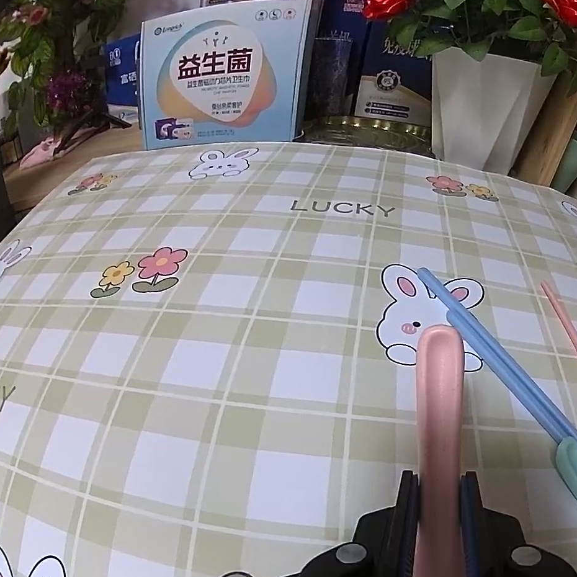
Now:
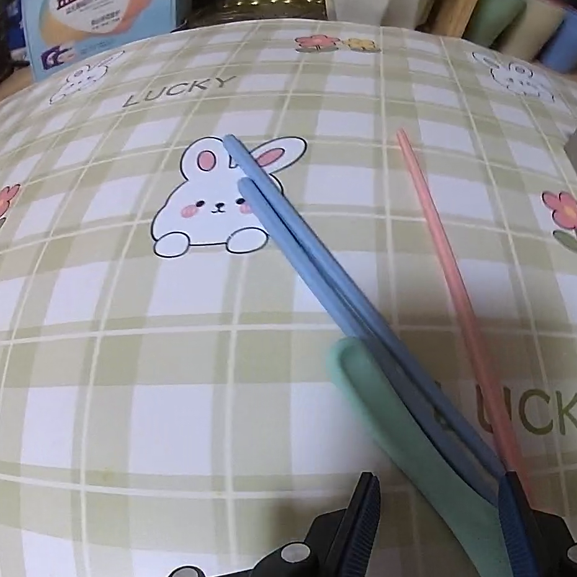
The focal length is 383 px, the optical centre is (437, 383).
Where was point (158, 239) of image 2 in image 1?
[388, 347]
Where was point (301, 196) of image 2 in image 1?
[495, 332]
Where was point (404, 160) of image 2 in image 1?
[554, 309]
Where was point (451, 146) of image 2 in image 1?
out of view
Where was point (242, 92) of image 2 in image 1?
[408, 226]
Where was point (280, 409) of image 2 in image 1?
[519, 487]
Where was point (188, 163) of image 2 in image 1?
[391, 285]
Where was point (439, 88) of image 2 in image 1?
[553, 241]
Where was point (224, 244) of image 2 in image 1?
hidden
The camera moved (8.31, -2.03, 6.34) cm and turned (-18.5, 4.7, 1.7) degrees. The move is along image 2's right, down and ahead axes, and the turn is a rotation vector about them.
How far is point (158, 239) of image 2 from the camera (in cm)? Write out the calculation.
In image 1: (388, 347)
Lens distortion: too large to triangulate
Depth: about 13.4 cm
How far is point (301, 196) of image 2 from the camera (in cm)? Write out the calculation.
In image 1: (495, 332)
Lens distortion: too large to triangulate
Depth: about 16.4 cm
